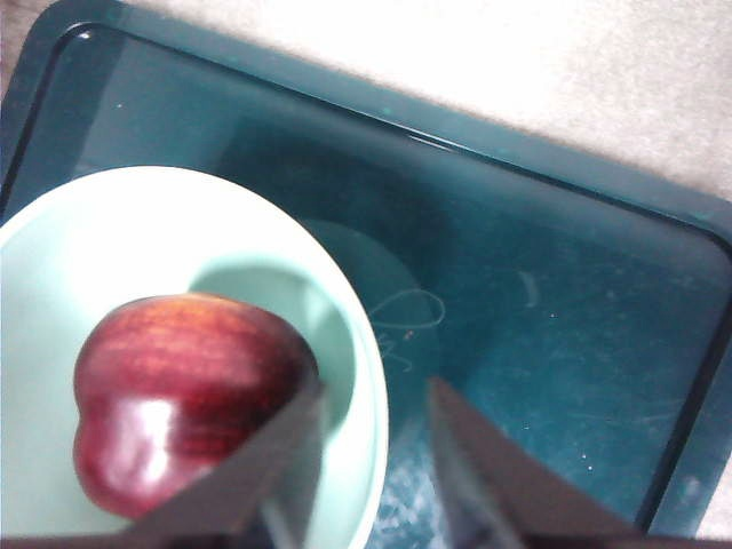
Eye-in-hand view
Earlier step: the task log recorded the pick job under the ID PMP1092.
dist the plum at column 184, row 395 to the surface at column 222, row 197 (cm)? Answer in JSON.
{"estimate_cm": 4.7}
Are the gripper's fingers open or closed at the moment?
Open, with a gap between them.
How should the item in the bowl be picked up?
Grip it gently around its sides, since its smooth, glossy surface could slip.
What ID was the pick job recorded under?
The pick job was recorded under the ID PMP1092.
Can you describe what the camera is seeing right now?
A shiny, dark red fruit sits in a pale, whitish-green bowl on a dark teal tray. The tray has some scratches and rests on a light, speckled surface. Blurry gripper fingers show at the bottom of the view.
